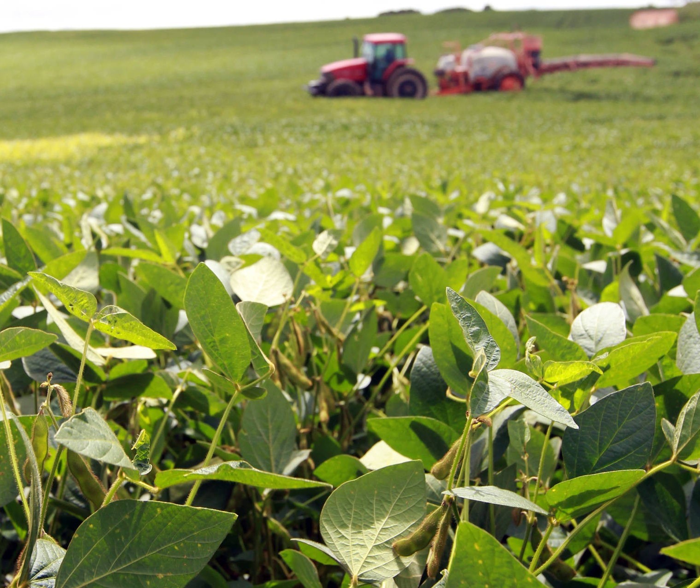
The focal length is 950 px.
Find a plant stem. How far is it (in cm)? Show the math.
Location: (596, 515)
Edge pixels: (533, 572), (671, 458)
Span in pixels = √((671 - 533)² + (572 - 458)²) = 179 px
Real span ≈ 10.6 cm
Distance = focal length × real span / span in pixels = 950 × 10.6 / 179 = 56.3 cm
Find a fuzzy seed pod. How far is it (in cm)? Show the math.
Location: (439, 544)
Edge pixels: (430, 577), (449, 509)
Span in pixels = √((449 - 430)² + (577 - 509)²) = 71 px
Real span ≈ 4.2 cm
Distance = focal length × real span / span in pixels = 950 × 4.2 / 71 = 56.2 cm
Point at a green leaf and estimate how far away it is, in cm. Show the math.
Location: (235, 477)
Edge pixels: (157, 474), (329, 484)
Span in pixels = √((329 - 157)² + (484 - 474)²) = 172 px
Real span ≈ 10.2 cm
Distance = focal length × real span / span in pixels = 950 × 10.2 / 172 = 56.3 cm
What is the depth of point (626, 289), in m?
0.606
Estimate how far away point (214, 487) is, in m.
0.584
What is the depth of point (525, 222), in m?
0.672
